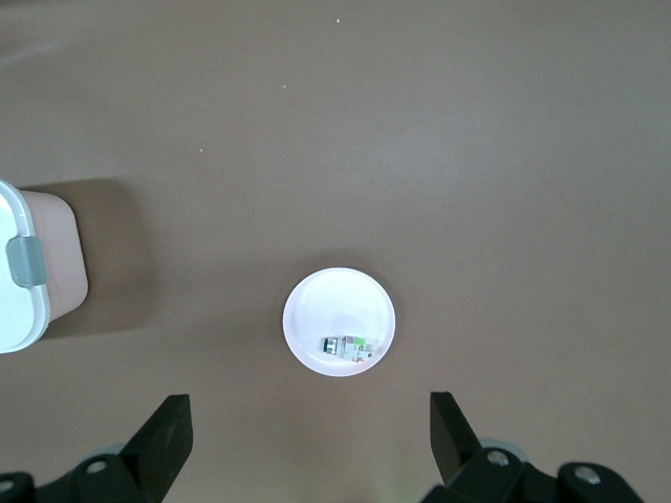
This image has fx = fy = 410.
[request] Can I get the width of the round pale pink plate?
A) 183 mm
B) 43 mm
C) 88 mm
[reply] A
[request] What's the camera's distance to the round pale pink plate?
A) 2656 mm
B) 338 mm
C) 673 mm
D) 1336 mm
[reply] C
